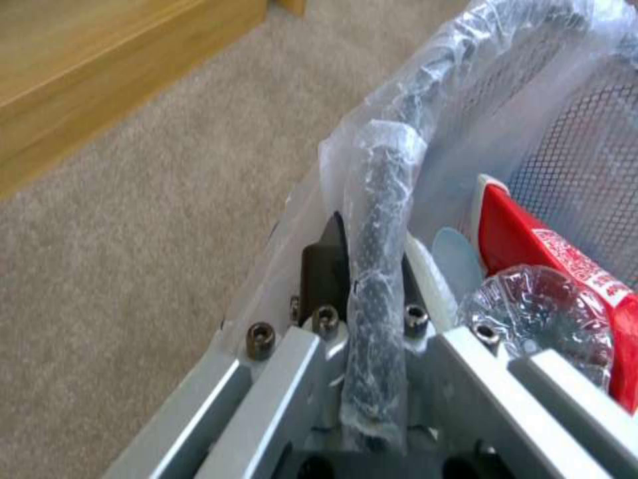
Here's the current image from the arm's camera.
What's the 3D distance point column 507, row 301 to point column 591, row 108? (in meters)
0.097 m
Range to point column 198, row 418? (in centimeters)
7.0 cm
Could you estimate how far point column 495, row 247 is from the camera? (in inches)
6.3 in
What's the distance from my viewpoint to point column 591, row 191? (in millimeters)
179 mm
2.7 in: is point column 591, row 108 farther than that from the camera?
Yep
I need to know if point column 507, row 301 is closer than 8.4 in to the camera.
Yep
